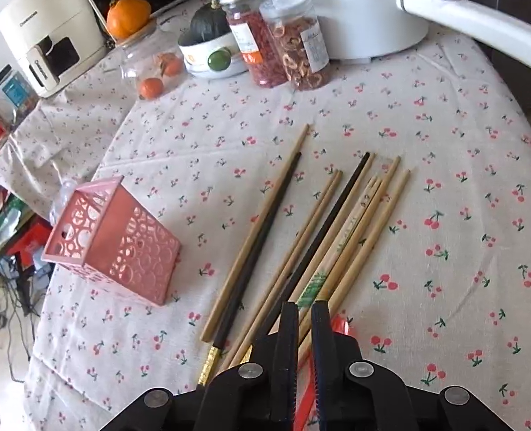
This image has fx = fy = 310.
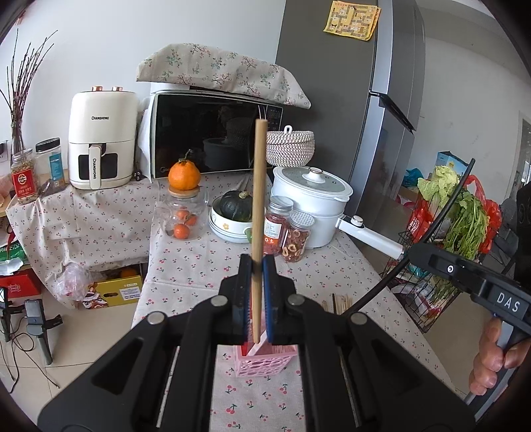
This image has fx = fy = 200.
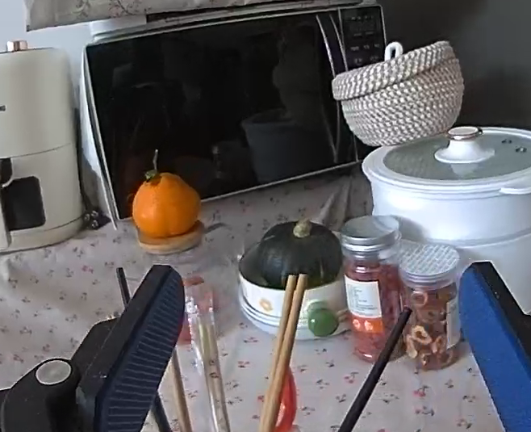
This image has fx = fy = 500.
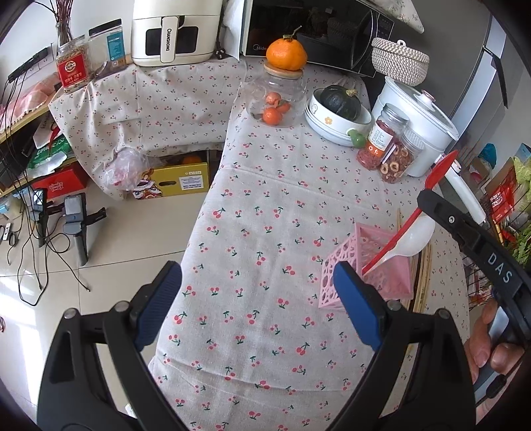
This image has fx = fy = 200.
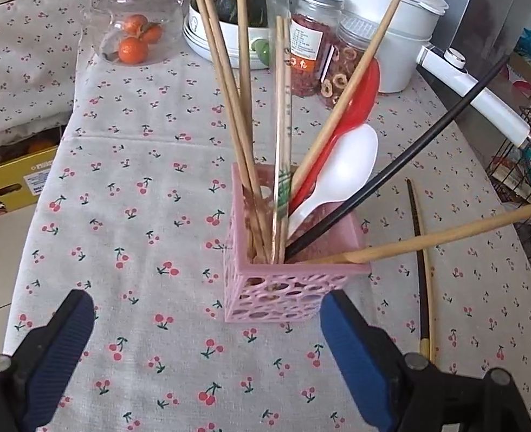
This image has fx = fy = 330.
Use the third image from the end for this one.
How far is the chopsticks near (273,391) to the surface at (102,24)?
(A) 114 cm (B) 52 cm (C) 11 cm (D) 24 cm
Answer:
B
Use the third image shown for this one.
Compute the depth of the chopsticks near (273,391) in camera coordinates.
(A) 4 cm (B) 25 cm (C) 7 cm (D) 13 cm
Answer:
B
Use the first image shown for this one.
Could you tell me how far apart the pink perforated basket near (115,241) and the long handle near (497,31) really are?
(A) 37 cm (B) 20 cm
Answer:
A
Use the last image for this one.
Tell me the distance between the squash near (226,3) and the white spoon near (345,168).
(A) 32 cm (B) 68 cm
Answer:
A
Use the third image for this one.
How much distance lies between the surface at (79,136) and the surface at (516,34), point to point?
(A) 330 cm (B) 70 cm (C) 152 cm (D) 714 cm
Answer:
B
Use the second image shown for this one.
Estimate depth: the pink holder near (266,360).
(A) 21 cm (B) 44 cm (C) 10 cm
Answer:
A
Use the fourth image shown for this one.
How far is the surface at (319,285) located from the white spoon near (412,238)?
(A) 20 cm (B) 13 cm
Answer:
B
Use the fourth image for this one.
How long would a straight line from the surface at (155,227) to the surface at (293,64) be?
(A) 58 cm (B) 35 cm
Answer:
A
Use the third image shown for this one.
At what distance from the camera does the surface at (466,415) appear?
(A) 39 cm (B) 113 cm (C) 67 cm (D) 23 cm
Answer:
A
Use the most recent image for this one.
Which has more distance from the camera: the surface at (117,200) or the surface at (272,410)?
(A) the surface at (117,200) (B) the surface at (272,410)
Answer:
A
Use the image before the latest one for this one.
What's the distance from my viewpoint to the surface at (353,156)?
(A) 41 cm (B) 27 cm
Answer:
A
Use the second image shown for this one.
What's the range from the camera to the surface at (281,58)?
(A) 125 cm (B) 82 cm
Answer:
B
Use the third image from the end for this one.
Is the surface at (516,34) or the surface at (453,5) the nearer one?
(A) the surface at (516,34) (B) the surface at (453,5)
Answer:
A
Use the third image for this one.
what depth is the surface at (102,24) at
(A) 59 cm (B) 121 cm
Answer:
A
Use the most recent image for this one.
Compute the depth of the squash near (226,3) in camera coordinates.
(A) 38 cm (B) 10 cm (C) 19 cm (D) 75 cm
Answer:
A
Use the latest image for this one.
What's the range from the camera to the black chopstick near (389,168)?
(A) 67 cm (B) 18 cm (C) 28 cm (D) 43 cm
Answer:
B
